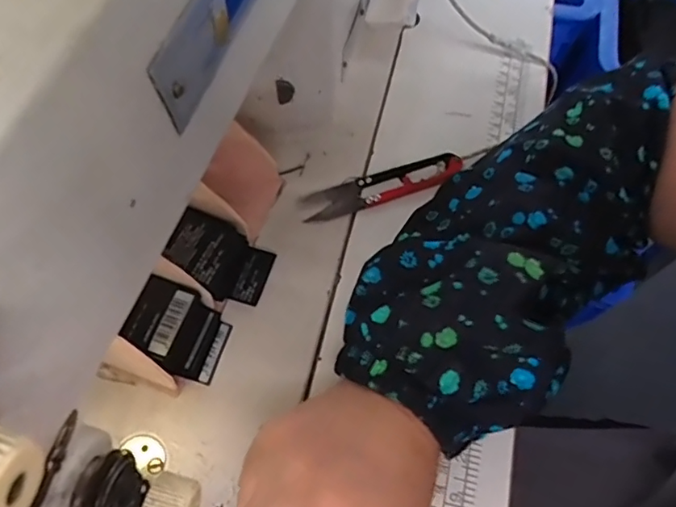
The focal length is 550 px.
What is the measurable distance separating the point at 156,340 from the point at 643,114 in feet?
0.88

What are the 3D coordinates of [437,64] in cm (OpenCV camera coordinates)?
(7.4, -14.1, 40.9)

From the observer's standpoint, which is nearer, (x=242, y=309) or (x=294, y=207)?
(x=242, y=309)

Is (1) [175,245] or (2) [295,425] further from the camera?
(1) [175,245]

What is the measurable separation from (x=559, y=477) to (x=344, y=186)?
0.987ft

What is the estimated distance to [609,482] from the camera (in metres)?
0.43

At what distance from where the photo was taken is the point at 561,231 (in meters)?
0.27

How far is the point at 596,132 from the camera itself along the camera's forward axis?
0.28 meters

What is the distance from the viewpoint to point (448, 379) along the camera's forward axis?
24.3 cm

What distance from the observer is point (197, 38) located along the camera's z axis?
0.15 m

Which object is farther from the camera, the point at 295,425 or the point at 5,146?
the point at 295,425

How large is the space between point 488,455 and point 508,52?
283mm

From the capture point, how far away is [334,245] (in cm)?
33.5

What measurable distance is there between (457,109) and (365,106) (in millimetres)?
67

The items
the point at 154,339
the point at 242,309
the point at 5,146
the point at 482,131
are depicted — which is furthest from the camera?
the point at 482,131

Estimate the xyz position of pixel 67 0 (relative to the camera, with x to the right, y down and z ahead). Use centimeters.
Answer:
(-5.5, -5.2, 11.2)

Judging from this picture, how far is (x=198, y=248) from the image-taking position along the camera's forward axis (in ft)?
0.97

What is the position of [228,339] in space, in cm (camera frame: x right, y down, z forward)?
(-6.1, 4.8, 30.5)

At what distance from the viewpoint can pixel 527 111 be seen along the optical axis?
1.276ft

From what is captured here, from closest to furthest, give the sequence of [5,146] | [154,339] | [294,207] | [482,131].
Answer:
[5,146] → [154,339] → [294,207] → [482,131]

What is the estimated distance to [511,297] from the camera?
0.24 meters

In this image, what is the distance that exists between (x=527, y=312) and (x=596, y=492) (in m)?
0.28

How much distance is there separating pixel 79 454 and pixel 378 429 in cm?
12.0
